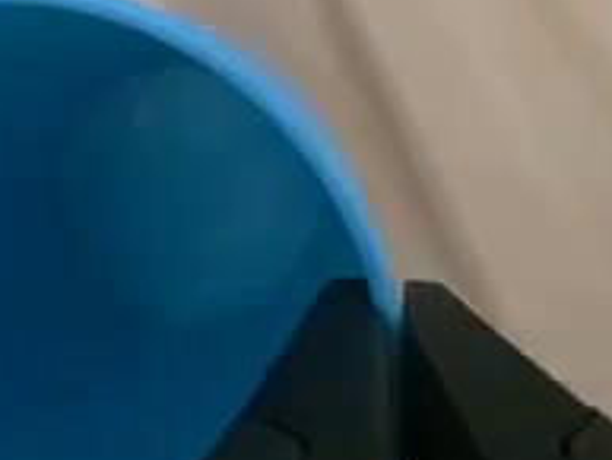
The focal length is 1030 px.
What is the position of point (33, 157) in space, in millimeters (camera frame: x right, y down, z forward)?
(-45, -12, 170)

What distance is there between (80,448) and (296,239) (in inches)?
2.24

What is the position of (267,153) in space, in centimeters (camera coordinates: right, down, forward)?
(-0.7, -1.4, 18.6)

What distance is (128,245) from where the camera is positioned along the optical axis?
0.618ft

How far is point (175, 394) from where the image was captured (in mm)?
173

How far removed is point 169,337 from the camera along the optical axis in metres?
0.187

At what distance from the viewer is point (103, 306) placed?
18.4 cm

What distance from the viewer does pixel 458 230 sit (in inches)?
11.75

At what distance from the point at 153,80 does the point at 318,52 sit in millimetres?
159

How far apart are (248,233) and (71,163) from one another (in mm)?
34

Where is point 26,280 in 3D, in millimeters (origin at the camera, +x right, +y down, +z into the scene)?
(-46, 8, 170)

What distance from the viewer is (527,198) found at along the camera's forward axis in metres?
0.296

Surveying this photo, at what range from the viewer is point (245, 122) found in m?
0.184

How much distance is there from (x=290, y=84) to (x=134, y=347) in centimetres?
17.0

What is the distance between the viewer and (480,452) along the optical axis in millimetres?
73

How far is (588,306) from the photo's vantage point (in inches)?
11.82
